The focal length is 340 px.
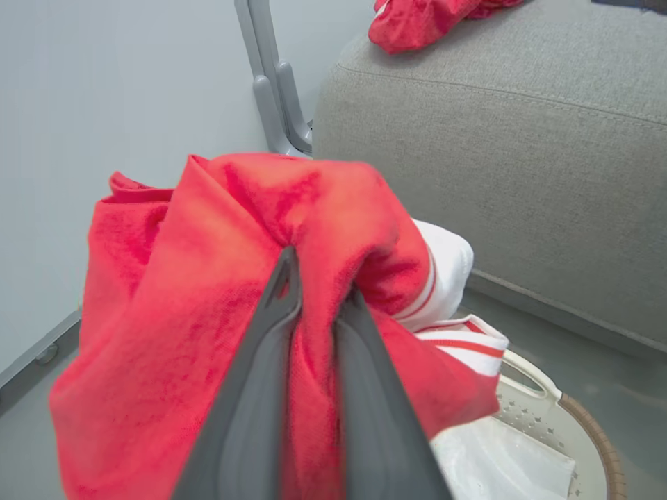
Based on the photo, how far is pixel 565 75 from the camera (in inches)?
12.65

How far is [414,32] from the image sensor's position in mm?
353

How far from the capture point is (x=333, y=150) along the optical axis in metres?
0.445

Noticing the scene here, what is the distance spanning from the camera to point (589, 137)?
1.008 ft

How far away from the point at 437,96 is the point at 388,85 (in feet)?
0.180

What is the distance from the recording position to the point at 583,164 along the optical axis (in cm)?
31.4

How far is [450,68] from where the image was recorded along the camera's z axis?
351 millimetres

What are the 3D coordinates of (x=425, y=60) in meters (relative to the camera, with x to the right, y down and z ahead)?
(0.093, -0.193, 0.363)

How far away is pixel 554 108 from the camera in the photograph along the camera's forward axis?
313mm

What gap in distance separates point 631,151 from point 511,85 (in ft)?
0.368

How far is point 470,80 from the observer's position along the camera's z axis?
340mm

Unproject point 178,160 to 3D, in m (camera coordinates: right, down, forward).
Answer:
(-0.272, -0.158, 0.589)

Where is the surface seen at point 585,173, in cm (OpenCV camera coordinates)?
(22.0, -6.7, 31.6)

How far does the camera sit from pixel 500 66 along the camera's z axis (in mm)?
339
